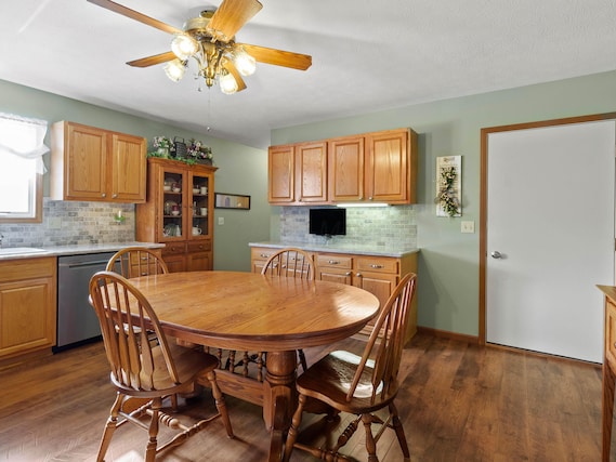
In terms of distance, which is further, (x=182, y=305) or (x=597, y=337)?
(x=597, y=337)

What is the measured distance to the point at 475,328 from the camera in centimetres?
339

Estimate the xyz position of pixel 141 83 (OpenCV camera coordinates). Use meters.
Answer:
(-1.53, -1.35, 3.19)

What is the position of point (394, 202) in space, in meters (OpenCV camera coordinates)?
(0.88, -0.28, 3.56)

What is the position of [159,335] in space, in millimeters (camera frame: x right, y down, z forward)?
(-606, 429, 1424)

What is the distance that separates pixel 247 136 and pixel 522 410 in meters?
4.59

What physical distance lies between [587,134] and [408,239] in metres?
1.73

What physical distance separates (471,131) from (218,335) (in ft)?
10.2

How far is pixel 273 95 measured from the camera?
3.48 m

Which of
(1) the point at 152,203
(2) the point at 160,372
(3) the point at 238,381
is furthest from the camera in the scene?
(1) the point at 152,203

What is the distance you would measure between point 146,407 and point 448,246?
115 inches

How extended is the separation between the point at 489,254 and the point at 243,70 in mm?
2705

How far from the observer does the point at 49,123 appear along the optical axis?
3365 mm

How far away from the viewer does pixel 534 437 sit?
76.6 inches

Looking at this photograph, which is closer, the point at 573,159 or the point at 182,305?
the point at 182,305

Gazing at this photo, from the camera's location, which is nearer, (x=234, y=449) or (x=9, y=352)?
(x=234, y=449)

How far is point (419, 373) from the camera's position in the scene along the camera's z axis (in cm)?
272

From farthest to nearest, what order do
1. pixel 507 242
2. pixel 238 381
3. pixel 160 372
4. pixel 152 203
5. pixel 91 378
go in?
pixel 152 203
pixel 507 242
pixel 91 378
pixel 238 381
pixel 160 372

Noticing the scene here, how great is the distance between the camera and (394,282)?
3244 millimetres

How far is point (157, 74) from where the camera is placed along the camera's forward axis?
298cm

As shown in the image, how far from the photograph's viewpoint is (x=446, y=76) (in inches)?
119

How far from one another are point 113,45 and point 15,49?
0.73 m

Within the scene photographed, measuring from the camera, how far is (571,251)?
2.97 meters
